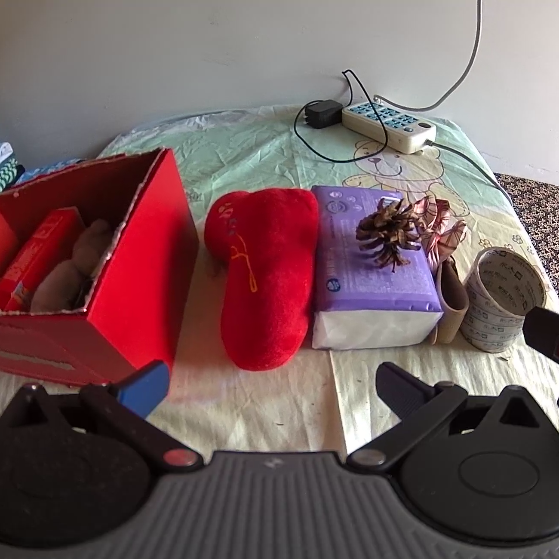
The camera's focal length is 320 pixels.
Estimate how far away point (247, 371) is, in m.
0.263
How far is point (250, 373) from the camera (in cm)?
26.1
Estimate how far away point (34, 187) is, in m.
0.281
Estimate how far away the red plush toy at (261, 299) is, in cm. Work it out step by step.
Actual size ≈ 14.1 cm
Endpoints: (261, 191), (261, 370)
Apparent size = 370 - 191 = 179 px
Depth = focal length * actual size / apparent size = 320 * 14.1 / 179 = 25.2 cm
